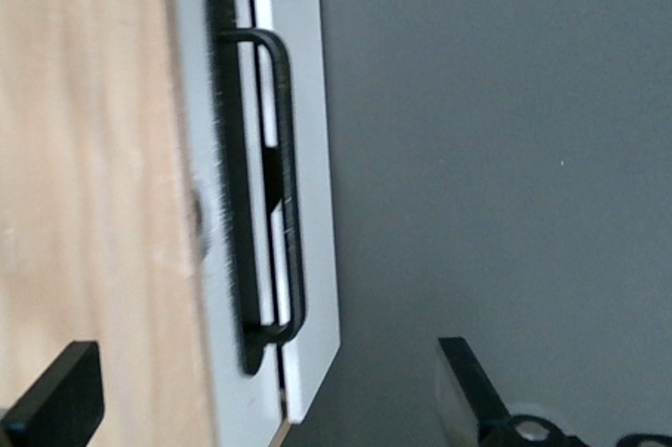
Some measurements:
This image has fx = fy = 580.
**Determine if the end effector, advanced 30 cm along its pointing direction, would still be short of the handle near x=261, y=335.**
nope

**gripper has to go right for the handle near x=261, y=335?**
nope

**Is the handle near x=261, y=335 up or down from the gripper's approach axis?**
down

